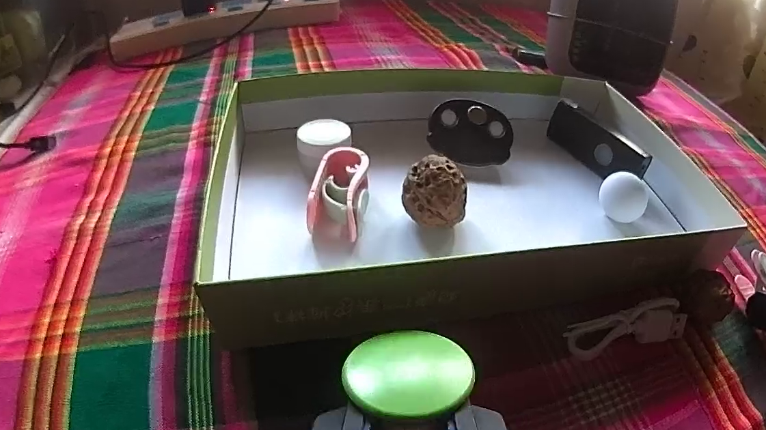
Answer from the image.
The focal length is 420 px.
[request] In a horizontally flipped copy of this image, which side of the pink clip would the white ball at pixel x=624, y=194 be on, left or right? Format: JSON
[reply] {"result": "left"}
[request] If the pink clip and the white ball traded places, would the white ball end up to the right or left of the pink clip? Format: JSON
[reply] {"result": "left"}
